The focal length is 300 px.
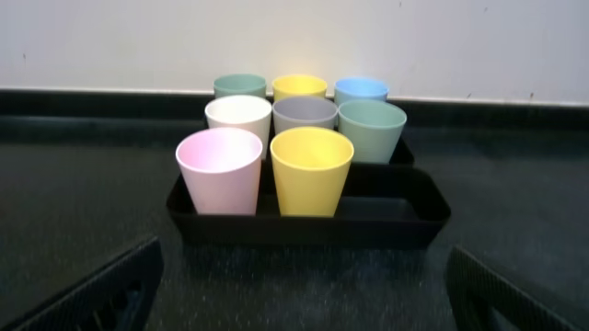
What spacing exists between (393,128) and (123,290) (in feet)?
0.97

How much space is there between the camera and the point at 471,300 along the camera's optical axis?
3.29 inches

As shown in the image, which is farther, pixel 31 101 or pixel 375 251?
pixel 31 101

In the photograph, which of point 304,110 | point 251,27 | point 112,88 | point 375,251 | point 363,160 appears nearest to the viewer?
point 375,251

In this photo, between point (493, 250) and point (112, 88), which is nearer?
point (493, 250)

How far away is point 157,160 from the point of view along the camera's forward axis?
0.41 meters

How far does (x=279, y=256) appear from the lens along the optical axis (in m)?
0.28

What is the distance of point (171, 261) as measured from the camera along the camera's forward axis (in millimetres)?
271

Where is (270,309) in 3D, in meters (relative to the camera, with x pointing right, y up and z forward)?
(-0.014, -0.113, 0.235)

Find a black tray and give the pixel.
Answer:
[405,220]

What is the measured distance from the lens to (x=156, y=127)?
0.48 metres

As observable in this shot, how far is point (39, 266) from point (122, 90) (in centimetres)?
30.2

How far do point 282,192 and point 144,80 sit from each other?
0.34 m

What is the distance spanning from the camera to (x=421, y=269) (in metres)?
0.27

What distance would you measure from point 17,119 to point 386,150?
0.59 m

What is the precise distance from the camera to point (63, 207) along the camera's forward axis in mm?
326

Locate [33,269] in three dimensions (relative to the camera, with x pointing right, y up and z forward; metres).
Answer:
(-0.224, -0.091, 0.260)

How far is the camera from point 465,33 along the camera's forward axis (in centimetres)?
42.9
